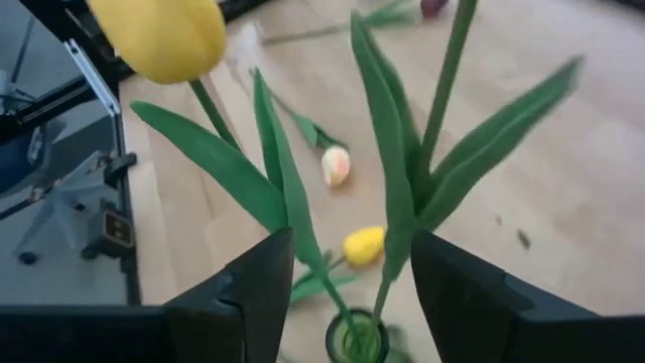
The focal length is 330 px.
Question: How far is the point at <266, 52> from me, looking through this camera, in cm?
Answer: 60.5

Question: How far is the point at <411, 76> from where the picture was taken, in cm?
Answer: 47.1

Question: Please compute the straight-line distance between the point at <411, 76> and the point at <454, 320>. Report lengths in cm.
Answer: 44.7

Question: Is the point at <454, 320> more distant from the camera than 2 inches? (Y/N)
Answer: Y.

